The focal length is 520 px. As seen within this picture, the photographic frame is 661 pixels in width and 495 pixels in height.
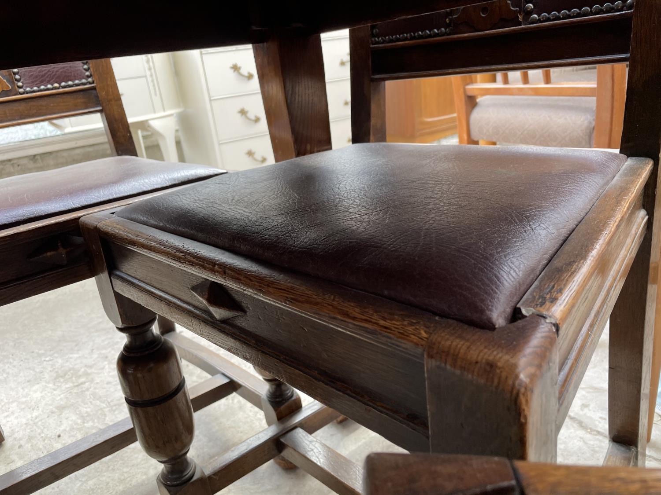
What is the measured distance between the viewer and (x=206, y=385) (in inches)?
44.8

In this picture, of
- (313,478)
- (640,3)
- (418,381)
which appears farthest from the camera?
(313,478)

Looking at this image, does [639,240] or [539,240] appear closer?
[539,240]

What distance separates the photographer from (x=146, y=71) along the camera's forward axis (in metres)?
2.54

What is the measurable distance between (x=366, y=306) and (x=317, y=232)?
4.6 inches

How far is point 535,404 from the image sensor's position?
0.26 metres

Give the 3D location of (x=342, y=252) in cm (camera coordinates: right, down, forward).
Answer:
(1, 0, 39)

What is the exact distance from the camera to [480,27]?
2.45 feet

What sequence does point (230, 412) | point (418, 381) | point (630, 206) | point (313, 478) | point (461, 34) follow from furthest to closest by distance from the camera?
point (230, 412) → point (313, 478) → point (461, 34) → point (630, 206) → point (418, 381)

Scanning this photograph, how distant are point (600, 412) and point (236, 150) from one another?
1991 mm

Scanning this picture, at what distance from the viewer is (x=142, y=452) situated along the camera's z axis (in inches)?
45.5

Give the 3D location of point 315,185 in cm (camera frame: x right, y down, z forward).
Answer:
(-2, -7, 59)

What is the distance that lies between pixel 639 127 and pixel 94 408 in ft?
4.26

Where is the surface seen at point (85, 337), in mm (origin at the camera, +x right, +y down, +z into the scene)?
(-778, 285, 1635)

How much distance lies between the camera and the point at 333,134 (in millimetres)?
2902

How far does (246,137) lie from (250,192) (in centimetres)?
207

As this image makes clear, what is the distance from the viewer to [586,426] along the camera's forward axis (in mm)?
1059

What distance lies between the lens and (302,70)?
88 centimetres

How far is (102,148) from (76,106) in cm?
188

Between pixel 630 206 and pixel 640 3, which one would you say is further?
pixel 640 3

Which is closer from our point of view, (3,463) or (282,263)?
(282,263)

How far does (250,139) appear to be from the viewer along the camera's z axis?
2.60m

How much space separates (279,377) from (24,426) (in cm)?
109
